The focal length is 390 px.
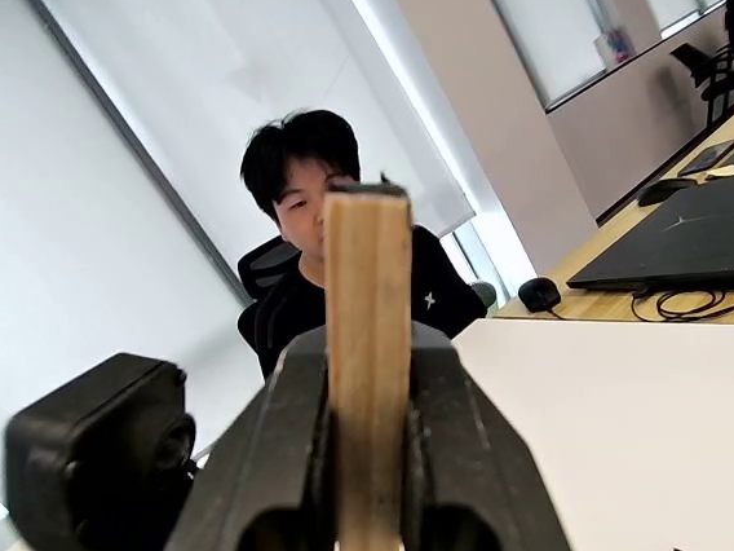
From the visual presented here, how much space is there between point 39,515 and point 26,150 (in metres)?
1.601

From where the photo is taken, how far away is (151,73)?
58.87 inches

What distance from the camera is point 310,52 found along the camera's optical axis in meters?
1.716

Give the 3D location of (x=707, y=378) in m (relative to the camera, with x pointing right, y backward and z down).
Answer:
(0.312, -0.351, 0.094)

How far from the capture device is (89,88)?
1.397 m

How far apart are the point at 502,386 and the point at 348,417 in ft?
1.608

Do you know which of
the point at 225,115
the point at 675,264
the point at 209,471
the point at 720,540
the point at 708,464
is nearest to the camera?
the point at 209,471

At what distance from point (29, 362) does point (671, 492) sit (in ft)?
5.382

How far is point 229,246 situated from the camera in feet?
5.022

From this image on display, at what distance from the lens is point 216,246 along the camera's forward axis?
4.950ft

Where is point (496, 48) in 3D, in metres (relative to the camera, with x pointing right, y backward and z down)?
(0.530, -1.682, -0.920)

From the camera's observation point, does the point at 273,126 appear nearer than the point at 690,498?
No

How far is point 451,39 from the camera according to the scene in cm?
161.4

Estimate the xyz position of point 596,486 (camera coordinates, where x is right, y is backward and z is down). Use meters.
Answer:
(0.188, -0.310, 0.173)

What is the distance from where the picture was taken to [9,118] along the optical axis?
130.0cm

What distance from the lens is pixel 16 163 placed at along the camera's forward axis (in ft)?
4.239

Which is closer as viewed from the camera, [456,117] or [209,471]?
[209,471]

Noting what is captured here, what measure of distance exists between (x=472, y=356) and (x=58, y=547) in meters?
0.560

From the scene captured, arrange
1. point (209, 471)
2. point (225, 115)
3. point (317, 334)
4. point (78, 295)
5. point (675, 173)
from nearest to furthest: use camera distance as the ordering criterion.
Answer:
point (209, 471), point (317, 334), point (675, 173), point (78, 295), point (225, 115)

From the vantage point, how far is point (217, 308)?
4.840ft

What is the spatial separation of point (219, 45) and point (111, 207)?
0.747 m

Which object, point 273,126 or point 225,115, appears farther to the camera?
point 225,115

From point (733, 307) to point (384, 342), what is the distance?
0.535 meters
